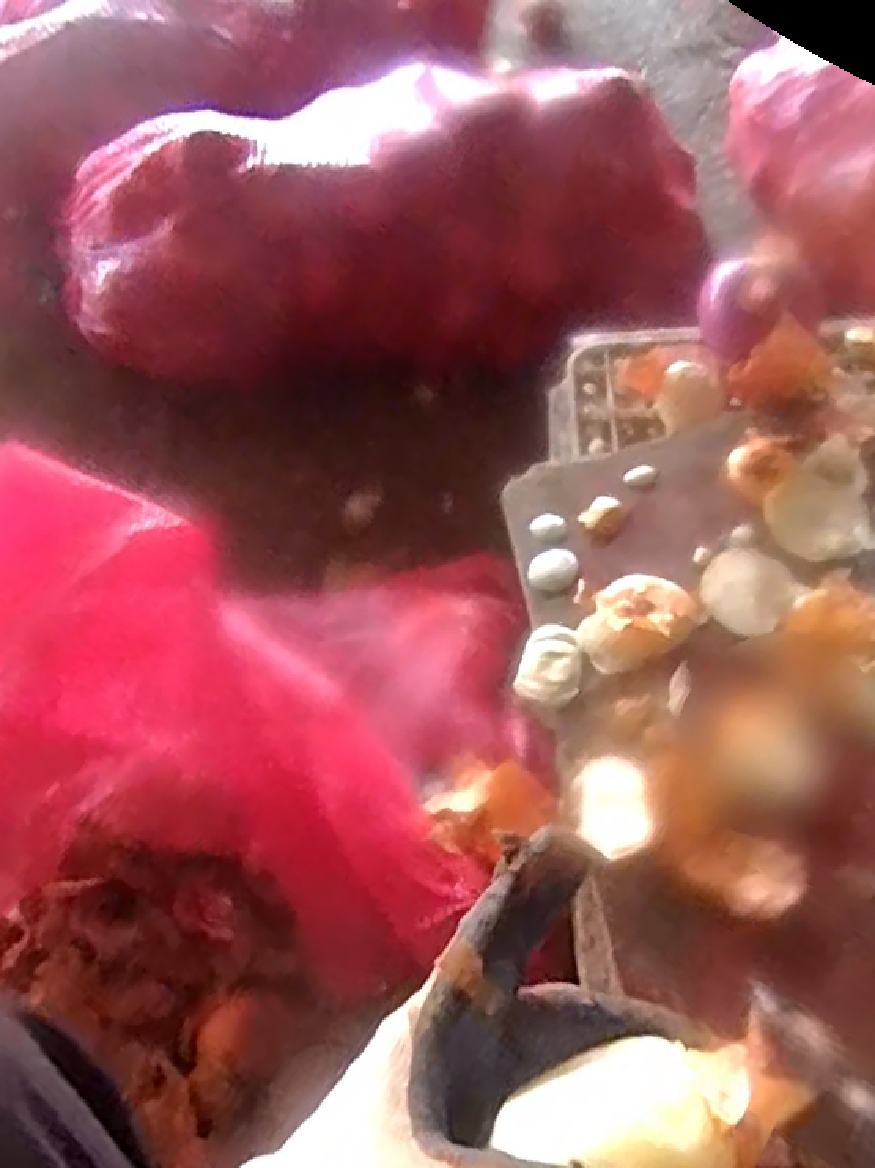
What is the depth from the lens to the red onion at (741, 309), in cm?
59.5
